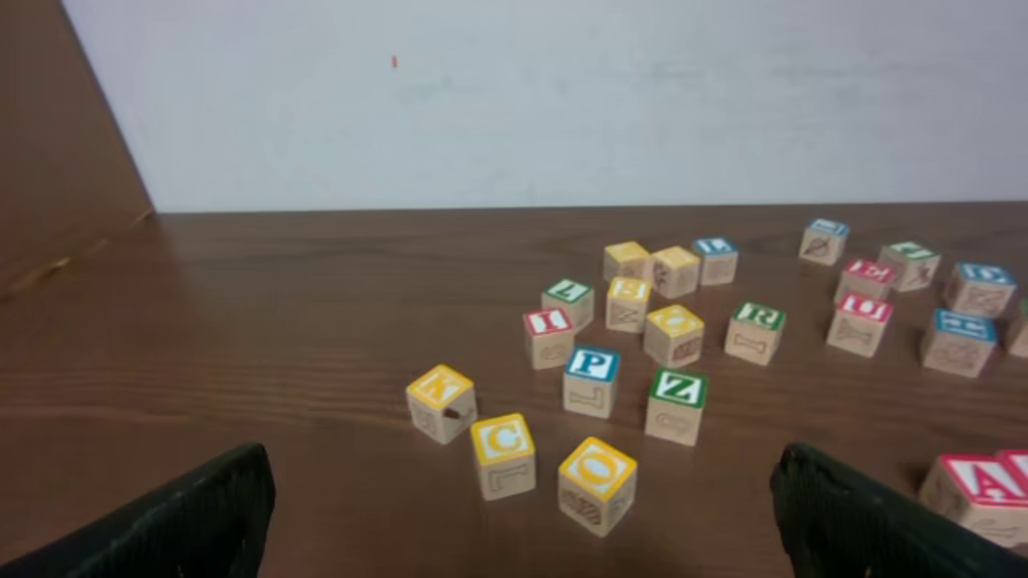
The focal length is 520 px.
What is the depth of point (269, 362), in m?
0.393
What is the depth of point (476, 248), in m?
0.540
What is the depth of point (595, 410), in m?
0.326
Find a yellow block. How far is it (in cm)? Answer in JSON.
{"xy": [437, 387], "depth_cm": 31.5}
